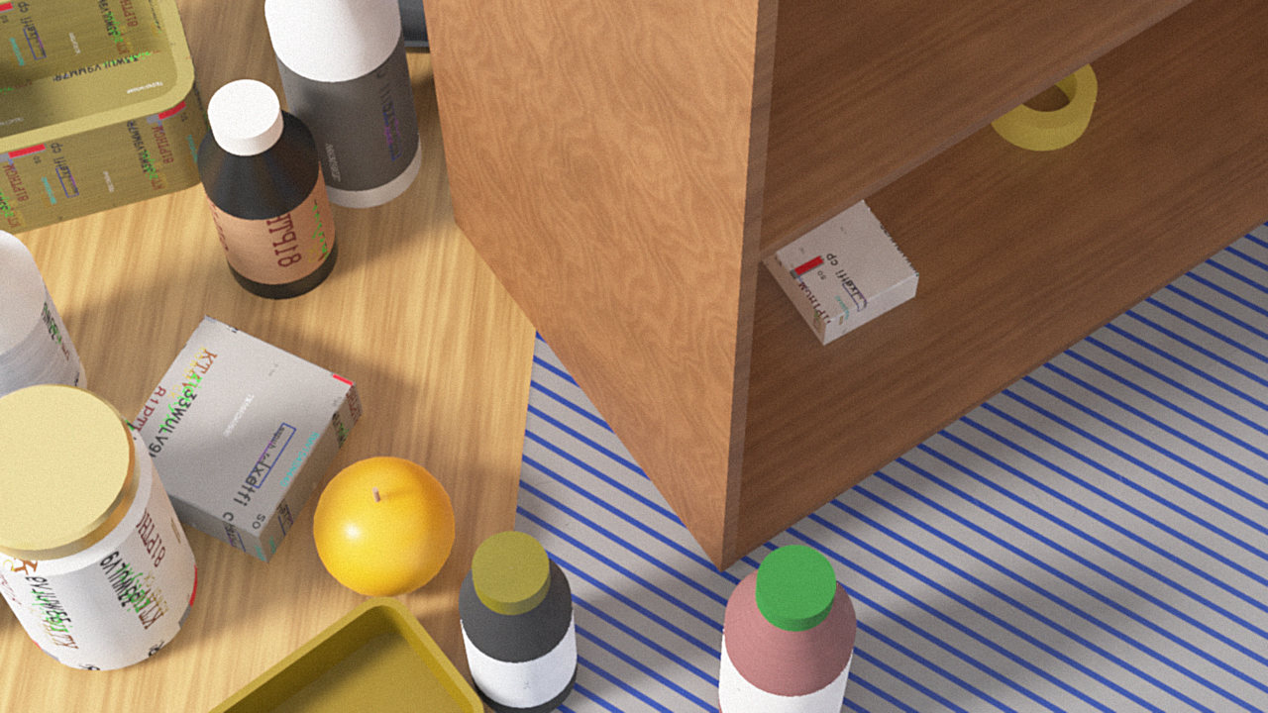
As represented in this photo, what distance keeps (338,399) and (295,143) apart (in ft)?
0.375

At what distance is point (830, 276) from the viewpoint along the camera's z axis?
3.470 ft

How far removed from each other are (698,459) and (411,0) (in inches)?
13.12

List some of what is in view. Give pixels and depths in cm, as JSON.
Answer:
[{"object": "bottle", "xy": [788, 637], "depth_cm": 88.2}]

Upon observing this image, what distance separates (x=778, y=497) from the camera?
1.030m

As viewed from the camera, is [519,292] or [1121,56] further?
[1121,56]

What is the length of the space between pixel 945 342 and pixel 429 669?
0.279 m

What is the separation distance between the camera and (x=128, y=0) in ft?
3.656

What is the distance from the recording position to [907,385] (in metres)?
1.055

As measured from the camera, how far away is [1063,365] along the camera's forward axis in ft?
3.507

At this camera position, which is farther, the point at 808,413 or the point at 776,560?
the point at 808,413

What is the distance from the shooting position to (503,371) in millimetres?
1069

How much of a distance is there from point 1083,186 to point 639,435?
25.6 centimetres

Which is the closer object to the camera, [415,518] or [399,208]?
[415,518]

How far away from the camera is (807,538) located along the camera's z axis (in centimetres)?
102.9

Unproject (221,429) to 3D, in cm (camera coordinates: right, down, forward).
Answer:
(-18.1, 3.2, 102.2)

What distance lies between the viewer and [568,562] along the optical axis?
1024 mm

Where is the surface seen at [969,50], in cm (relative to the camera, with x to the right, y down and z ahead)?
(11.9, -10.9, 82.6)
